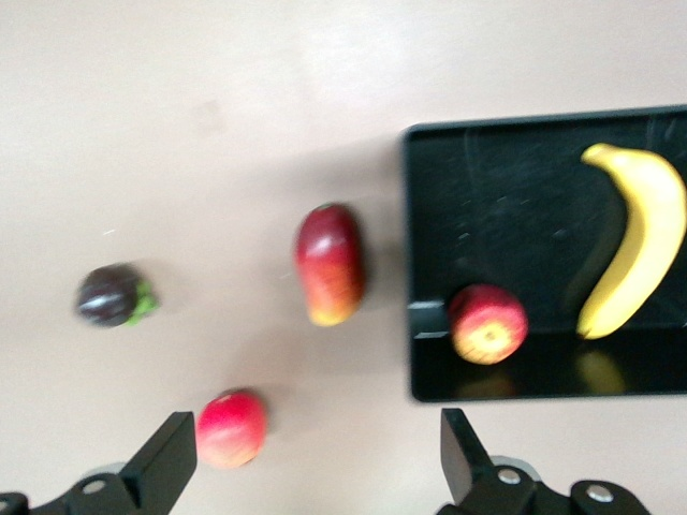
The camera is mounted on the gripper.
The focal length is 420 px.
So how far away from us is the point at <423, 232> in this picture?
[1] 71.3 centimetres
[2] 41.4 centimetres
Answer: [2]
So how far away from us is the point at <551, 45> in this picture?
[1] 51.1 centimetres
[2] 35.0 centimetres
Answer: [2]
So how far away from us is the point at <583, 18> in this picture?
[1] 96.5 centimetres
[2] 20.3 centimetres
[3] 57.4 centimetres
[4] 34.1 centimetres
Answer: [4]
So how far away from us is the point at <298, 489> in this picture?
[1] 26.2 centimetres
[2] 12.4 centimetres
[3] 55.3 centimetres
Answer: [3]
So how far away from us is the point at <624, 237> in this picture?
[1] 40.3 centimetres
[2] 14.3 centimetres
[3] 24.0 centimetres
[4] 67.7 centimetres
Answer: [1]
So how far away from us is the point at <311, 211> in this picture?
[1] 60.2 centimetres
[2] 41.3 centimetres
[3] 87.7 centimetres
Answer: [2]
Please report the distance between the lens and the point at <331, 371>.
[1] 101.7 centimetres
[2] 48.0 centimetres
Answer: [2]
